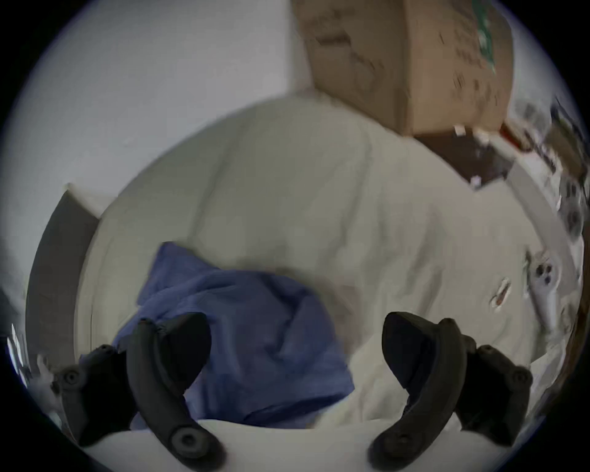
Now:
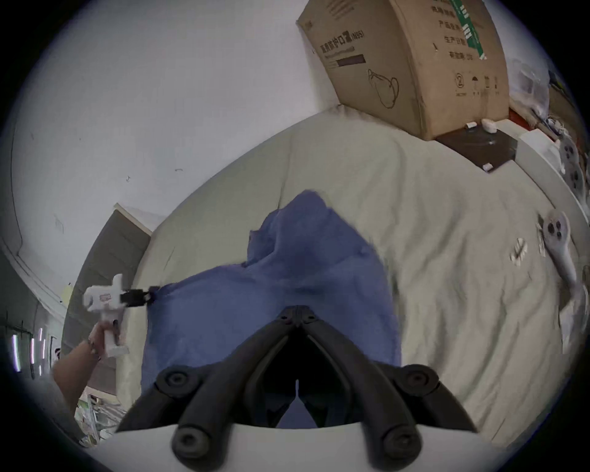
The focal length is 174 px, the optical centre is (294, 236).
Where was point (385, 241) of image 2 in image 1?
[328, 272]
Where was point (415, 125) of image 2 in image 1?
[393, 118]
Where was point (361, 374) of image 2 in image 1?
on the gripper
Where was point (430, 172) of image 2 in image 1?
[404, 179]
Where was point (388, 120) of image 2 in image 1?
[361, 109]
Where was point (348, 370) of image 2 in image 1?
on the gripper
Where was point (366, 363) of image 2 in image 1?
on the gripper
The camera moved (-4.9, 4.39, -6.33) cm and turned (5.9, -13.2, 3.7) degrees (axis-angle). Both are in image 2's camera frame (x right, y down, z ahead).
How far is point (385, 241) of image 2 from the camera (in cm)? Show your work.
Match in image 1: (328, 272)
Lens distortion: too large to triangulate
Depth by eye ≈ 22.5 cm
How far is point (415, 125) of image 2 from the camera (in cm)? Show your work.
Match in image 1: (393, 118)
Lens distortion: too large to triangulate
Depth by eye ≈ 30.4 cm
